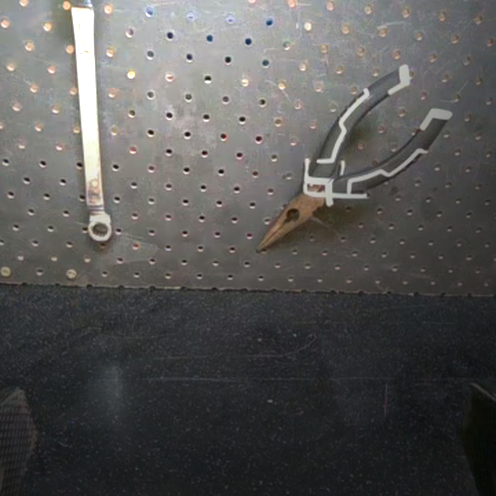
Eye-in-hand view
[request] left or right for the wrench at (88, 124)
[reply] Left
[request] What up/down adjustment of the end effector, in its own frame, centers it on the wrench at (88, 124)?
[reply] Up by 0.5 inches
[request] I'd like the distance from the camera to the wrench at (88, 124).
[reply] 12.1 inches
